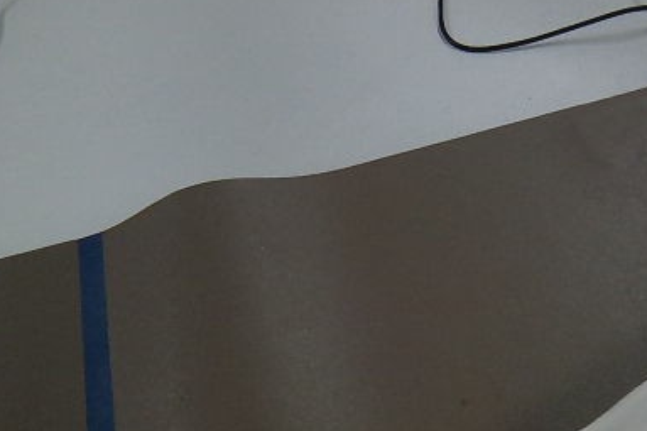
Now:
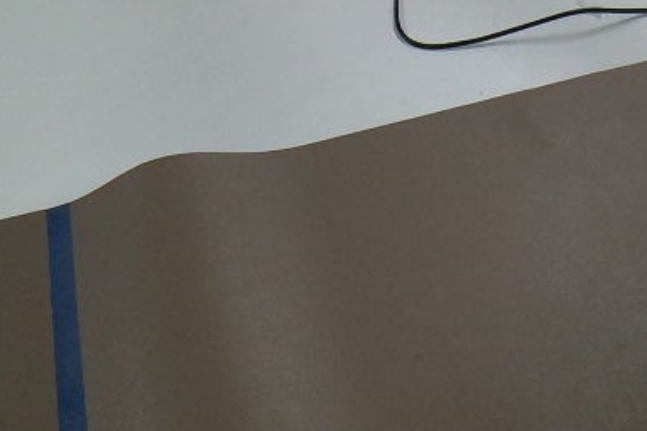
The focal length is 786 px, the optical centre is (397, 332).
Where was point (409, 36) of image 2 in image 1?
[454, 38]
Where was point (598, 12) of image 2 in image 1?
out of view
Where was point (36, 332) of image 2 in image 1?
[67, 371]
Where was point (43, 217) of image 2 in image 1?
[75, 246]
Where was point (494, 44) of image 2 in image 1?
[543, 46]
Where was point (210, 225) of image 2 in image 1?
[245, 256]
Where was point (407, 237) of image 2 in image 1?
[453, 269]
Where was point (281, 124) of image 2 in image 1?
[321, 134]
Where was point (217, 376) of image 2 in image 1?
[252, 421]
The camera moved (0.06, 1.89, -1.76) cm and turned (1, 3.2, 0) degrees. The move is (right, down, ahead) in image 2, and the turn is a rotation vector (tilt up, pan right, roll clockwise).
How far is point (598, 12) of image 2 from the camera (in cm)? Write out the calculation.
Match in image 1: out of view, so can't triangulate
Depth ≈ 54.2 cm
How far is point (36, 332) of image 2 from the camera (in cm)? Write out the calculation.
Match in image 1: (67, 371)
Lens distortion: small
Corrected for the turn = (67, 371) rotated by (-1, -3.2, 0) degrees = (14, 386)
Parallax in y = 386 − 332 = 54 px
Pixels from centre = 386 − 332 = 54 px
Depth = (focal length × move down − pixels from centre × move ahead) / parallax = (786 × 1.89 − 54 × (-1.76)) / 54 = (1485.54 − (-95.04)) / 54 = 1580.58 / 54 = 29.3 cm
